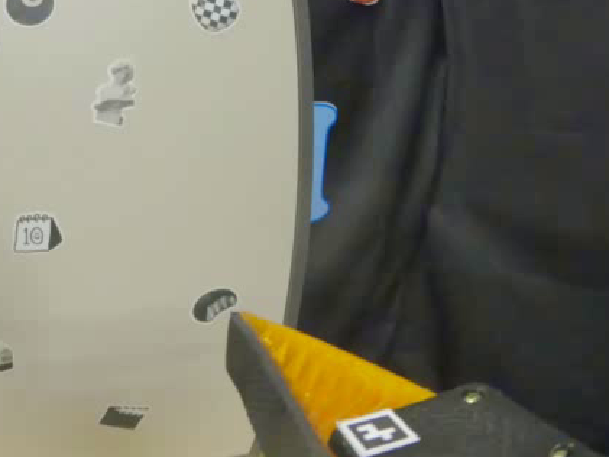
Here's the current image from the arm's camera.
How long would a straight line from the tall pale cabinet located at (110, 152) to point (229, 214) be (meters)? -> Somewhere around 0.134 m.
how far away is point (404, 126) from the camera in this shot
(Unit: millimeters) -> That's 1154 mm.
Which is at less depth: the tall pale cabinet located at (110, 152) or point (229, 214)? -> Looks like the tall pale cabinet located at (110, 152).
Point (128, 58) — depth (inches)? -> It's roughly 14.3 in from the lens.
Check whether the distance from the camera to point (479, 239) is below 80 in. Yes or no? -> Yes
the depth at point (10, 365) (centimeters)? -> Maybe 39.7 cm.
